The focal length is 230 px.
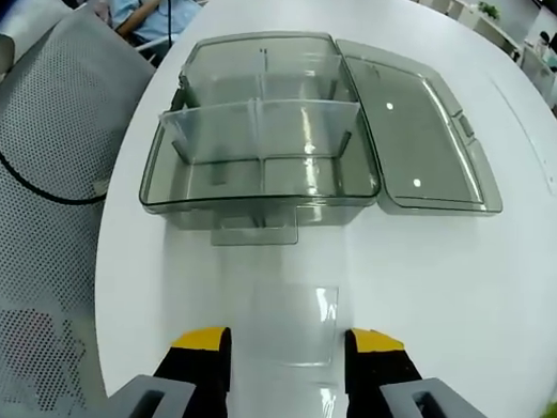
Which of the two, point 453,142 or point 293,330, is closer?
point 293,330

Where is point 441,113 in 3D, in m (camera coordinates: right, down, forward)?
(0.139, -0.087, 0.147)

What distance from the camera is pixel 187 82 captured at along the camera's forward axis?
0.434 feet

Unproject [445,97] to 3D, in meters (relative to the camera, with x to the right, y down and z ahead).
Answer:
(0.152, -0.109, 0.150)

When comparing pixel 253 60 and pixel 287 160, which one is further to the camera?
pixel 253 60

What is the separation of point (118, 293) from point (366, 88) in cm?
23.5

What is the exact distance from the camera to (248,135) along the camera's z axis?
0.432ft

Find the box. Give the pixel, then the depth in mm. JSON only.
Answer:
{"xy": [159, 182], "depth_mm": 105}

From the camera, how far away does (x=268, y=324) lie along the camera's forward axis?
11.6cm

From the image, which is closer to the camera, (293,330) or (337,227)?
(293,330)

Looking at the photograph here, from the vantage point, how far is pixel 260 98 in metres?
0.175

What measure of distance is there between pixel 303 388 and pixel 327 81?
0.227 metres

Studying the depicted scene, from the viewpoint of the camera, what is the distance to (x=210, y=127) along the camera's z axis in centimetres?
12.2

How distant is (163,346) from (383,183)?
0.158 meters

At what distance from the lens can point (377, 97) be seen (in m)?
0.144

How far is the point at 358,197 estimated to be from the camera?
9.2 cm

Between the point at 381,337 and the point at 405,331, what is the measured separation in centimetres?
4.5

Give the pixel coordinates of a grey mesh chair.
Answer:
(21, 235)

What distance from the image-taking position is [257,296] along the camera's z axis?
0.122 meters
